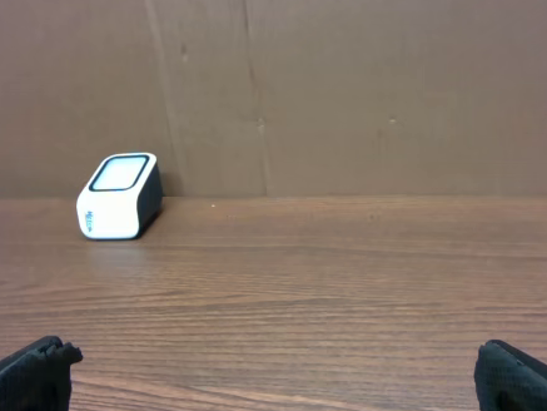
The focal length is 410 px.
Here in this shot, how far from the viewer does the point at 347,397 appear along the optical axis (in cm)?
29.6

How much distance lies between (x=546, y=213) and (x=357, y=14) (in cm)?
35.8

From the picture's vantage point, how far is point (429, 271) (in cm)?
42.9

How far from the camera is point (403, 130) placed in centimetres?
57.7

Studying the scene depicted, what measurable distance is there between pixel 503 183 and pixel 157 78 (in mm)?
538

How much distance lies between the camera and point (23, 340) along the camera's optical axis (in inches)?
15.53

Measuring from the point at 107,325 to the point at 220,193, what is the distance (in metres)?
0.33

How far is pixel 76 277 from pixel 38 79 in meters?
0.38

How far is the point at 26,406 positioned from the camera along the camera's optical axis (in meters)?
0.08

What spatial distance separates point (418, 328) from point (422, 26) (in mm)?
380

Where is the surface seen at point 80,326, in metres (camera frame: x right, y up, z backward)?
(-0.192, -0.120, -0.406)

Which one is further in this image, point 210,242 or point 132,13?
point 132,13

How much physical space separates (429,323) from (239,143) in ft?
1.31

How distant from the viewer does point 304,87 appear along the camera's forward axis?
0.58 metres

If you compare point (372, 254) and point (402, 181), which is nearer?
point (372, 254)

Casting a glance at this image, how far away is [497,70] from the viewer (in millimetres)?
517

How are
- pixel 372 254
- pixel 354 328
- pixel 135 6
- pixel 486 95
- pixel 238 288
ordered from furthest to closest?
pixel 135 6
pixel 486 95
pixel 372 254
pixel 238 288
pixel 354 328

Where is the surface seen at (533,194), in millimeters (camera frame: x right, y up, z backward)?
(376, 15, -573)

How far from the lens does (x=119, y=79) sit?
0.64 m

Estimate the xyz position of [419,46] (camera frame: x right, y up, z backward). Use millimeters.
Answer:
(192, 207, -526)

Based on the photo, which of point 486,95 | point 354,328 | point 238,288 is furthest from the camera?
point 486,95

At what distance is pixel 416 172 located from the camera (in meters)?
0.60
